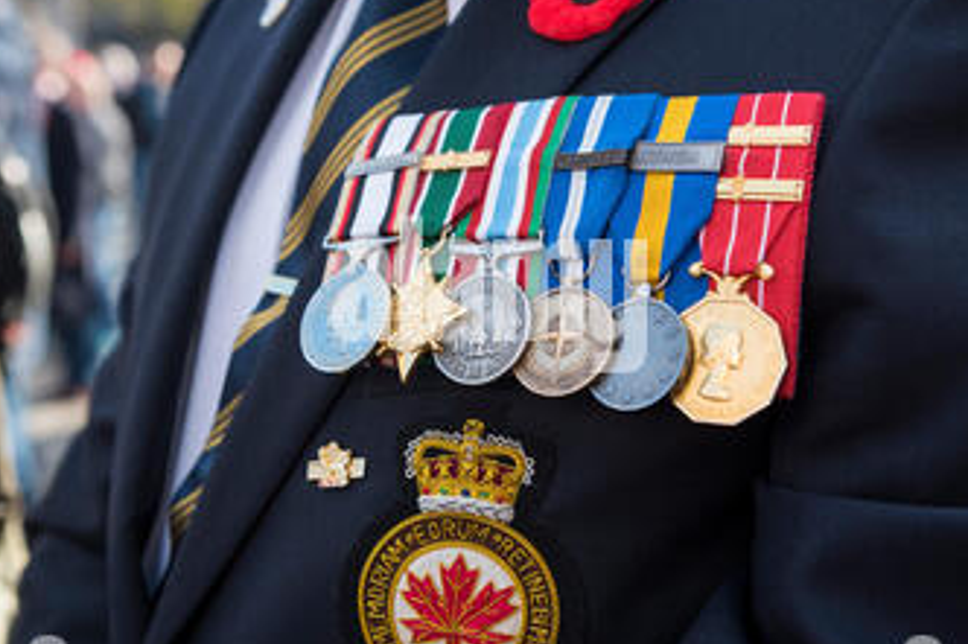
As the crow flies, the silver medal at pixel (642, 356) to the embroidered legion badge at pixel (459, 593) is 9.1 cm.
The estimated depth of the embroidered legion badge from the camera is 64.1 cm.
The segment joining the spot at pixel (820, 170) and the gold medal at pixel (730, 354) has a length of 6.1 cm.
The silver medal at pixel (642, 356) sits 63.2 cm from the camera.
In camera coordinates, the gold medal at pixel (730, 354) has a depth of 62.0 cm.
Looking through the camera, the spot at pixel (476, 383) is about 64.6 cm away.
